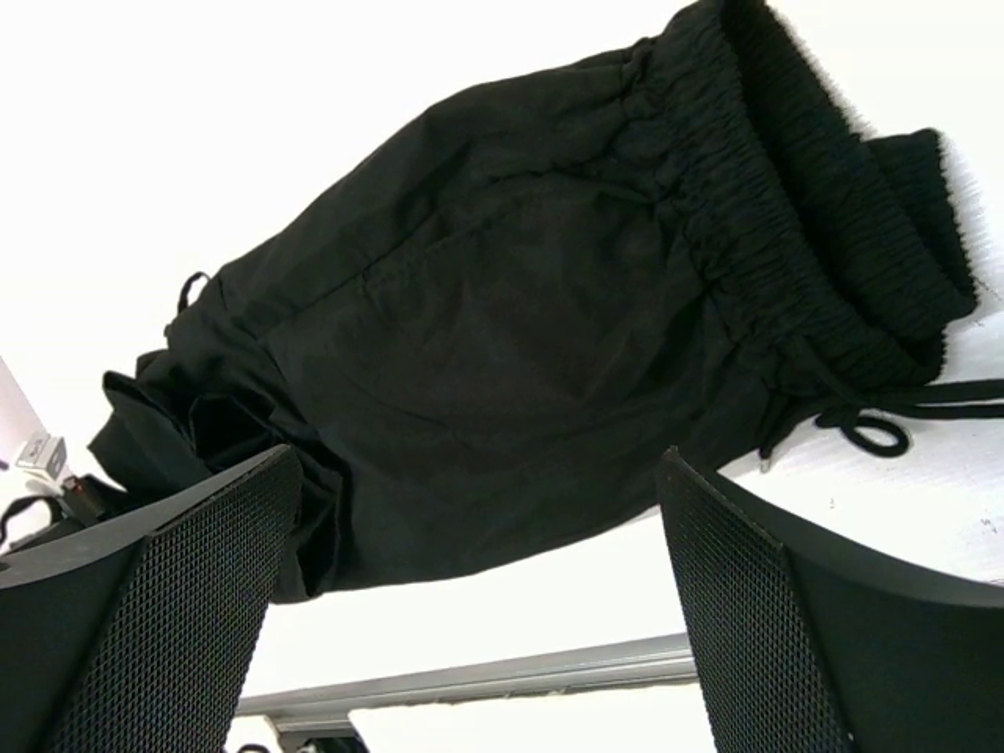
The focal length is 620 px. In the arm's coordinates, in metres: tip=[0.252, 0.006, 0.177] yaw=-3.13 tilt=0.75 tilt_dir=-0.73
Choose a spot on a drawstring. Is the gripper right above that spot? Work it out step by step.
Drawstring: at (949, 400)
Spot straight below the gripper: (658, 329)
Error right in the image ≈ 0.098 m
Error up in the image ≈ -0.006 m
Image right, in the arm's axes = (cos(yaw), sin(yaw)) = (cos(-3.13), sin(-3.13)) = (-1.000, -0.012)
Image up, in the arm's axes = (-sin(yaw), cos(yaw)) = (0.012, -1.000)
Move = error right × image right + error up × image up = 0.098 × (-1.000, -0.012) + (-0.006) × (0.012, -1.000) = (-0.098, 0.005) m
Goal = tip + move = (0.252, 0.006) + (-0.098, 0.005) = (0.154, 0.011) m
Length of the move = √((-0.098)² + 0.005²) = 0.098 m
Lined up (within 0.02 m)? 0.098 ≥ 0.02, so no
